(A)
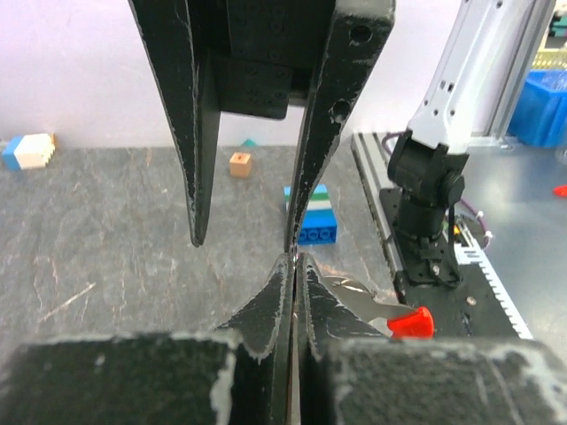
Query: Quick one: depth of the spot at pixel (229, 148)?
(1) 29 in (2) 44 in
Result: (1)
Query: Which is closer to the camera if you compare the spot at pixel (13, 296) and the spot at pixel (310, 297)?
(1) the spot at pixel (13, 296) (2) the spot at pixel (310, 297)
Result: (2)
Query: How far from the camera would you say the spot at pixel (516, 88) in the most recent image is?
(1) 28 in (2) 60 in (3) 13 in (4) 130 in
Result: (1)
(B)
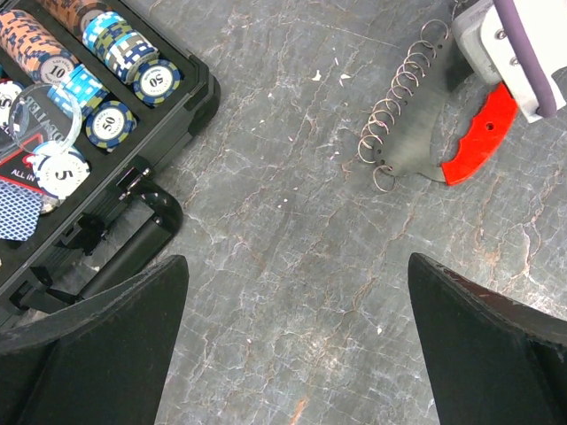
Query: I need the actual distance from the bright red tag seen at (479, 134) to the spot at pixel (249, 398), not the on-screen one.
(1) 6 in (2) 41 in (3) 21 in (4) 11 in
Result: (4)
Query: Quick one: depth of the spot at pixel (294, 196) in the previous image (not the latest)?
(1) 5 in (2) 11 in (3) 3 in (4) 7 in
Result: (4)
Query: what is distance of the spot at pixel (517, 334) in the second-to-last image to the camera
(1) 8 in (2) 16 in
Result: (2)
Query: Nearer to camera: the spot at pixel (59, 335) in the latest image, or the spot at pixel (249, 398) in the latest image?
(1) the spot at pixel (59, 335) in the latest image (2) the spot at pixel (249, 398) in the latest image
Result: (1)
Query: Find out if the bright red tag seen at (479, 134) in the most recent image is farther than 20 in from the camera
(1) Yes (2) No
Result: (2)
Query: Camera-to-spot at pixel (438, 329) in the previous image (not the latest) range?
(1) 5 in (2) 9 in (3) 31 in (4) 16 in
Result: (4)
